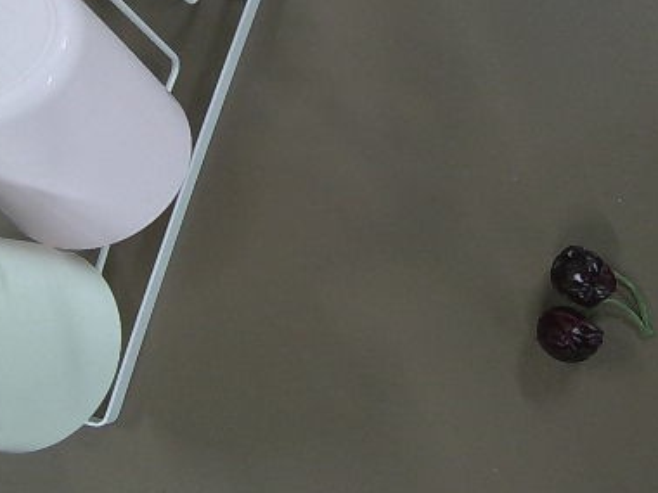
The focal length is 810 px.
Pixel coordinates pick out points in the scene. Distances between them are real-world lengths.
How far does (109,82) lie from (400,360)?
184 millimetres

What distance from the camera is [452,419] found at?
0.36m

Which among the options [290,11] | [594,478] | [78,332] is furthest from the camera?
[290,11]

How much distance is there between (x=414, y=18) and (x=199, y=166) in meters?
0.13

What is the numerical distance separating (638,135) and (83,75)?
254mm

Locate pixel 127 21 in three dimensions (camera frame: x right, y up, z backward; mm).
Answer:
(-100, 112, -399)

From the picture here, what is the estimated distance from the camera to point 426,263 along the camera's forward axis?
0.37m

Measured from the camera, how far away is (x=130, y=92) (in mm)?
264

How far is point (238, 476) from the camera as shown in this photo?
36.6cm

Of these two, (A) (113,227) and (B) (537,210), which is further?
(B) (537,210)

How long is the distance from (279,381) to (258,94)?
136 millimetres

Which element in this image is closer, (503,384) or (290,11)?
(503,384)

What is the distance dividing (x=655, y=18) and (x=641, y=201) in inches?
3.57

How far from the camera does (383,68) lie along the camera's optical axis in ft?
1.26

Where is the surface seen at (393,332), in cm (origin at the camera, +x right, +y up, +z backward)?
(3.0, -3.9, -36.8)

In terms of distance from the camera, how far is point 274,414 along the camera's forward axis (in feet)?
1.21

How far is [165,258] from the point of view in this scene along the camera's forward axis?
1.237 feet

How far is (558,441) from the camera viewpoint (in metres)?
0.36

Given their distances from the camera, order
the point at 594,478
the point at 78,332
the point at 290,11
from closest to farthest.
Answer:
the point at 78,332, the point at 594,478, the point at 290,11

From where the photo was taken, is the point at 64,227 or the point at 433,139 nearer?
the point at 64,227

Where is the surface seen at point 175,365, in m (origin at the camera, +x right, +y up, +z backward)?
(-0.070, -0.054, -0.375)

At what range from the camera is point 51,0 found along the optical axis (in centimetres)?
23.3

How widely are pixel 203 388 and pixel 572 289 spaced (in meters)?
0.17
